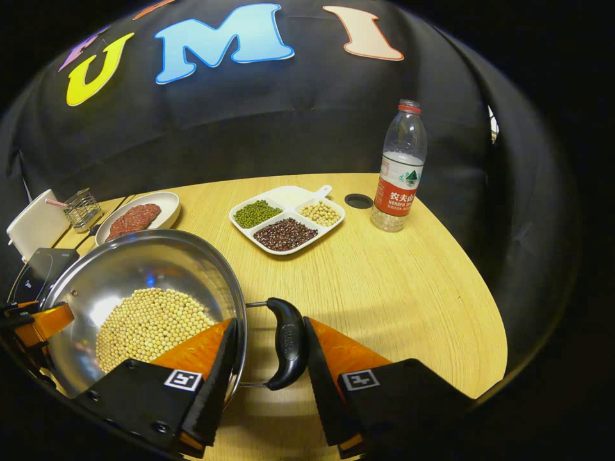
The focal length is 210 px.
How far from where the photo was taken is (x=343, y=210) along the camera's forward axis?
31.7 centimetres

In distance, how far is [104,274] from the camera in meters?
0.154

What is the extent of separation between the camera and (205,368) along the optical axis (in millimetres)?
67

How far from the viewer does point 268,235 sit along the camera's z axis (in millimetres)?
277

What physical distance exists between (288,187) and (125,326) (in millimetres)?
368

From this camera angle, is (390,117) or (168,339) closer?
(168,339)

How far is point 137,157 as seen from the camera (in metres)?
0.369

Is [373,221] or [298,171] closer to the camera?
[373,221]

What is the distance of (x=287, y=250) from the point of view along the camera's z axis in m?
0.252

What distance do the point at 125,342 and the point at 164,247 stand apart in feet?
0.444

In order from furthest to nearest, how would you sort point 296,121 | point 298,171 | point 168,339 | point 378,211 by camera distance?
point 298,171, point 296,121, point 378,211, point 168,339

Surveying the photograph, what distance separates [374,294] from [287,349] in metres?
0.140

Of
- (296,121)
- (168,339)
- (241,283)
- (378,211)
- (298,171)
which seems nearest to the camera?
(168,339)

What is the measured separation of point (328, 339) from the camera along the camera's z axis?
0.352ft

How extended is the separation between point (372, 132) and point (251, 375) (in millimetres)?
546

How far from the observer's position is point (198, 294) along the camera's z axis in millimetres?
182

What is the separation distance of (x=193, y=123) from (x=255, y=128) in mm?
147

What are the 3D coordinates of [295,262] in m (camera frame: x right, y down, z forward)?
(-0.014, 0.045, 0.253)

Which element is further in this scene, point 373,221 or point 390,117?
point 390,117

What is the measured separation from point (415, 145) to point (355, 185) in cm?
22.0

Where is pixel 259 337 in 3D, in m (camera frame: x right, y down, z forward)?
(-0.042, 0.117, 0.171)

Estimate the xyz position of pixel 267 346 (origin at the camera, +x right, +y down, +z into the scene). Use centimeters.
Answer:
(-3.3, 12.4, 16.3)

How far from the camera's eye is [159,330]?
146 mm
